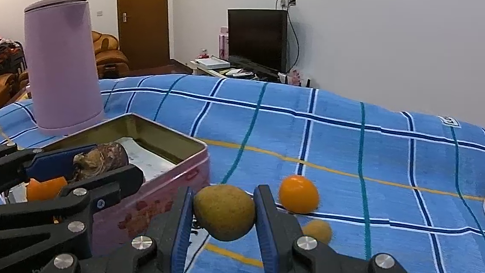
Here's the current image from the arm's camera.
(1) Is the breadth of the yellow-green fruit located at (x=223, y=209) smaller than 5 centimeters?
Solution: Yes
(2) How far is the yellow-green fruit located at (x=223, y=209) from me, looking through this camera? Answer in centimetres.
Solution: 10.6 centimeters
